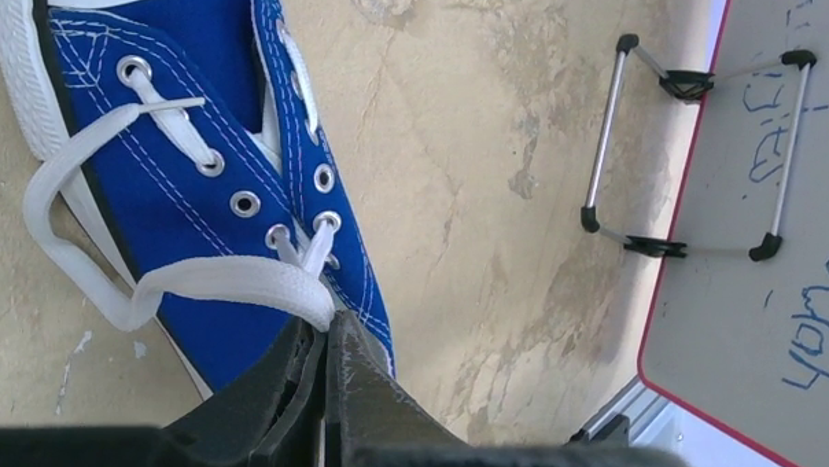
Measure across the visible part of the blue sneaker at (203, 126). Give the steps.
Actual span: about 8.9 cm
Edges: (29, 184), (312, 90)
Span in pixels = sqrt((312 - 29)^2 + (184 - 90)^2) = 298 px
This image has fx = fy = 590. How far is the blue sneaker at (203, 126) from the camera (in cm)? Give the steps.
Depth = focal length * actual span / span in pixels = 590 * 8.9 / 298 = 17.6 cm
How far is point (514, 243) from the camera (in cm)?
40.0
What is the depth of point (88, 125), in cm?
16.7
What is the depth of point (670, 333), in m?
0.515
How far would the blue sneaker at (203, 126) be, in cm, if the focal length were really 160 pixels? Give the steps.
Depth = focal length * actual span / span in pixels = 160 * 8.9 / 298 = 4.8 cm
